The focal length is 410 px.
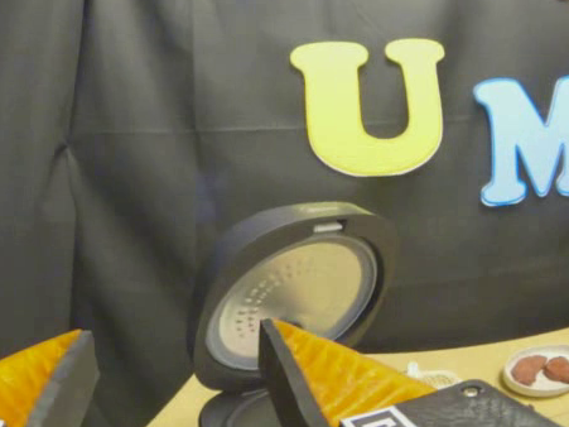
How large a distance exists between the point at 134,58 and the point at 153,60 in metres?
0.050

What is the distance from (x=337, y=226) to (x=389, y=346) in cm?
68.5

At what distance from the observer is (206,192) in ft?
2.979

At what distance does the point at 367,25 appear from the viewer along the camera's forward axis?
87.4cm

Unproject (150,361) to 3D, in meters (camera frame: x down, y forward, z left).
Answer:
(0.469, 0.984, 0.322)

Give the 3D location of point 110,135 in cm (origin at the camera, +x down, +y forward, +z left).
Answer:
(-20.7, 89.4, 42.1)

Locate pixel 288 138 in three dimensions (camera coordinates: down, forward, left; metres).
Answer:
(-0.188, 0.890, -0.011)

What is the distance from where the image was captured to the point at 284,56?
2.903ft

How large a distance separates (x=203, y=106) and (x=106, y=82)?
0.269 m

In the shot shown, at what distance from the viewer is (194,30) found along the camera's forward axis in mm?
891

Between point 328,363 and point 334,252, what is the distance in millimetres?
335

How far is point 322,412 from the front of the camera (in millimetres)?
107

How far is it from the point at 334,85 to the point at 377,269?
54.4cm

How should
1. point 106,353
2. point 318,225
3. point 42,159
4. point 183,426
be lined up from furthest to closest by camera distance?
point 106,353 > point 42,159 > point 183,426 > point 318,225

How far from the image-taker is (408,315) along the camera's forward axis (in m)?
0.940

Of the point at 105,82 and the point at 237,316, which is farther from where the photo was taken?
the point at 105,82

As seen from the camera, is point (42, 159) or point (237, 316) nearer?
point (237, 316)

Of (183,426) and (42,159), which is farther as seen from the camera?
(42,159)

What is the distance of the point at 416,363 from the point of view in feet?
2.852

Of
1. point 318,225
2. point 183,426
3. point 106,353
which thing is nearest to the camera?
point 318,225

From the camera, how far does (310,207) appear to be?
43.0 centimetres

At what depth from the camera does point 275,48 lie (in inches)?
34.89

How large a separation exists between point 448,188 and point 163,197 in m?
0.662
